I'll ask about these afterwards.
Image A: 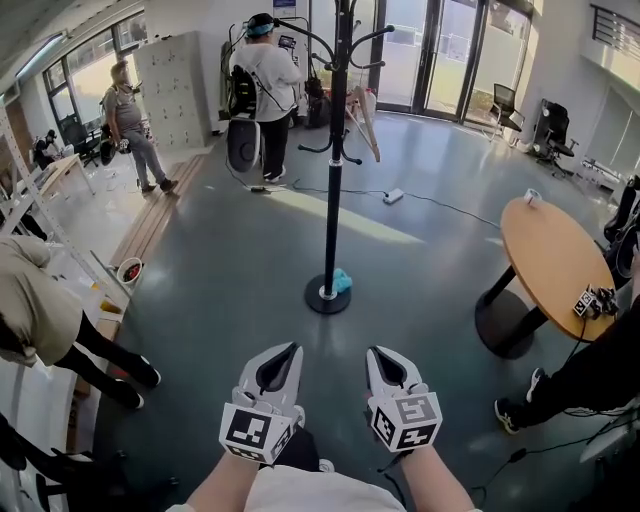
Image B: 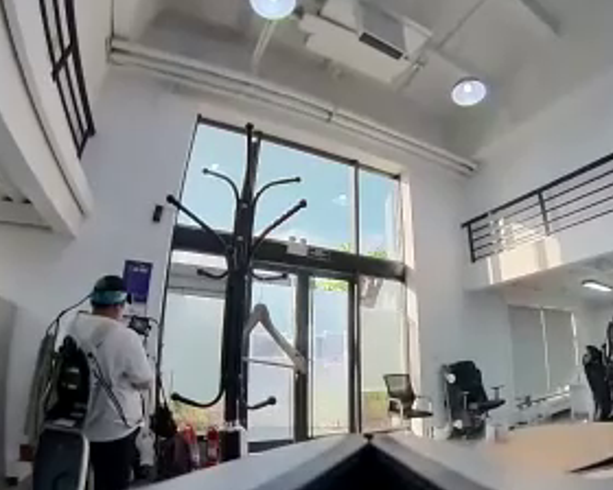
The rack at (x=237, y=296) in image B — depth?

0.82 metres

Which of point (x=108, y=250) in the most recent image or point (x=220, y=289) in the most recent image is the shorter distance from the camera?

point (x=108, y=250) in the most recent image

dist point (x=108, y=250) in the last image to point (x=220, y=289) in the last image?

1.34 metres

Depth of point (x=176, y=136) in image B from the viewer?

4.20 metres

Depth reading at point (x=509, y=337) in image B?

5.13 metres

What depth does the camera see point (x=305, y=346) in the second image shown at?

4.23 metres

